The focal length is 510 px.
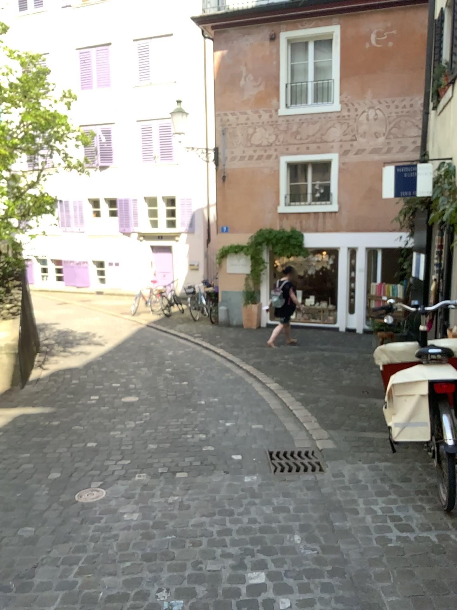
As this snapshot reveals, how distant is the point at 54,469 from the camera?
3.71 m

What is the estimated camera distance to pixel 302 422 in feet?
15.5

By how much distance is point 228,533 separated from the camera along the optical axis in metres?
2.74

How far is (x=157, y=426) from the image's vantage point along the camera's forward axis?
462 centimetres

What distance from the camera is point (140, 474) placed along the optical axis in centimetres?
357

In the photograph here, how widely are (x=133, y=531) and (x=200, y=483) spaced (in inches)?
27.1

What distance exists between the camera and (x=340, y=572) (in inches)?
92.9

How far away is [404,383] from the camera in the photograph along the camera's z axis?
279 centimetres

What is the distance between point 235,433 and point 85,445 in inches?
49.3

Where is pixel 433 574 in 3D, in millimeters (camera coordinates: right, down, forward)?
(924, 1228, 2316)

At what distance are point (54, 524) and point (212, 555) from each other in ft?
3.22

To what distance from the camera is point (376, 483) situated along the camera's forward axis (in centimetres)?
329

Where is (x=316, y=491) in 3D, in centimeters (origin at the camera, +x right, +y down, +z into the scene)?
(55, 119, 325)

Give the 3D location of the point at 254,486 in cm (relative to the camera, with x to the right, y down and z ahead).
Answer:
(17, 120, 336)

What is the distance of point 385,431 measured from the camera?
167 inches
